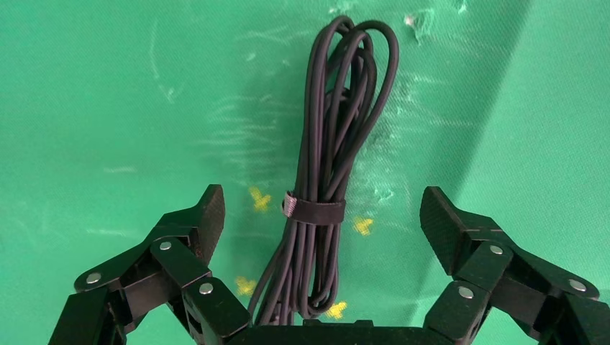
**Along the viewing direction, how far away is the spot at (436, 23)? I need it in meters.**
Its depth is about 0.154 meters.

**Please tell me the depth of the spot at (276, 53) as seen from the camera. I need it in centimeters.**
Estimated at 16.9 centimeters.

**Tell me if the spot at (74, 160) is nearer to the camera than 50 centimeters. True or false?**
true

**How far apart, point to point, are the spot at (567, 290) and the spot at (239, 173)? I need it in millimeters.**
Close to 164 millimeters.

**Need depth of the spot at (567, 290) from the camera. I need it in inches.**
Looks like 3.6 inches.

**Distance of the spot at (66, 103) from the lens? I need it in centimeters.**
Its depth is about 19.5 centimeters.

